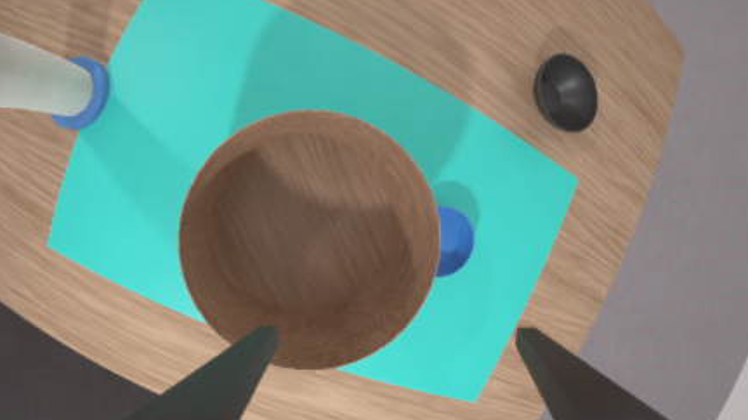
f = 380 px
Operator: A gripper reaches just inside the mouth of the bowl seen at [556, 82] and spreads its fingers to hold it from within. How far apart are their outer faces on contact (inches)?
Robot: about 4.3 inches
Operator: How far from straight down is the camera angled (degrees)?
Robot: about 14°
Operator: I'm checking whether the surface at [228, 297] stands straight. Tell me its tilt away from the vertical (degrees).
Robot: about 2°
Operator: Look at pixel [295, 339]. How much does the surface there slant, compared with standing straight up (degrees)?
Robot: about 1°
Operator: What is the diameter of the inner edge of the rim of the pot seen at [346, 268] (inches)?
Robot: about 8.7 inches
